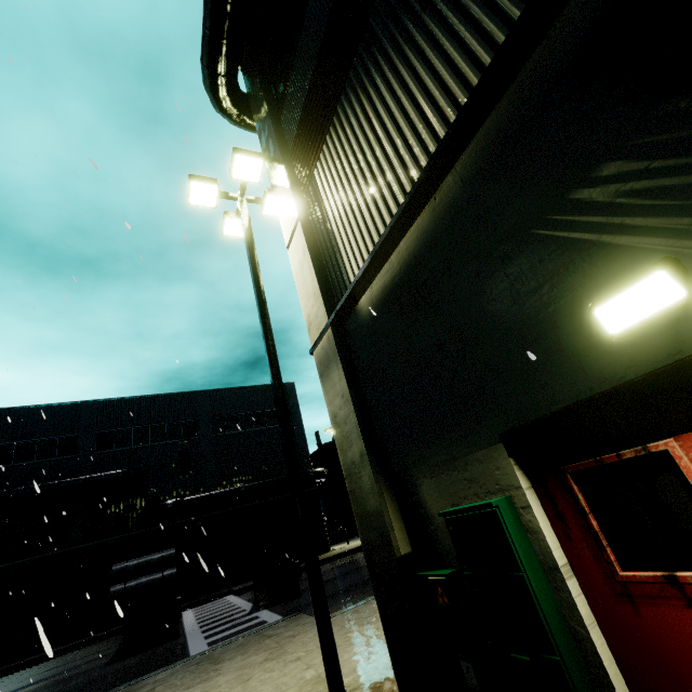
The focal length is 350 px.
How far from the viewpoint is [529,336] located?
2.82m

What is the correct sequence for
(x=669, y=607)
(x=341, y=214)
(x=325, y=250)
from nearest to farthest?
(x=669, y=607), (x=341, y=214), (x=325, y=250)

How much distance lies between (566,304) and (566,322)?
0.14 metres

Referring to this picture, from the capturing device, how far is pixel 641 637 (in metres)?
2.31

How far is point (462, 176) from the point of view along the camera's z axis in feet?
11.1

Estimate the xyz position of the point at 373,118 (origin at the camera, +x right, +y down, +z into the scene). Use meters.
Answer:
(0.37, -3.09, 4.70)

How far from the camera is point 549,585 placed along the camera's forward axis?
2.75m

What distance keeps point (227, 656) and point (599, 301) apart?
10500 mm

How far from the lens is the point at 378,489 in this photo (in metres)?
4.57

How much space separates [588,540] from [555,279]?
6.46 ft

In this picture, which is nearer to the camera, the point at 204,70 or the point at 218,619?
the point at 204,70

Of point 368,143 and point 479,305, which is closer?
point 479,305

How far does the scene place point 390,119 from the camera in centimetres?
436

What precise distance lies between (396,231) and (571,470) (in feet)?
9.65

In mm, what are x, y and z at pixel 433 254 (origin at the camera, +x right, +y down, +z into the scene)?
(951, -998, 3779)

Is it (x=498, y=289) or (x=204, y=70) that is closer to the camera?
(x=498, y=289)

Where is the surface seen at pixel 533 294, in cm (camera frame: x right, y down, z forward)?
(151, -41, 278)

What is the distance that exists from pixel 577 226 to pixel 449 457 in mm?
2438

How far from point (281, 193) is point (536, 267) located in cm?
630

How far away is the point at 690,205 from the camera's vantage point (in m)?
1.94

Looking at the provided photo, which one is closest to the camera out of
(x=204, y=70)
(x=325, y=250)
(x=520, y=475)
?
(x=520, y=475)

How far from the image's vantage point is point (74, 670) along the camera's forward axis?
43.2 feet

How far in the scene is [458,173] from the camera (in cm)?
341
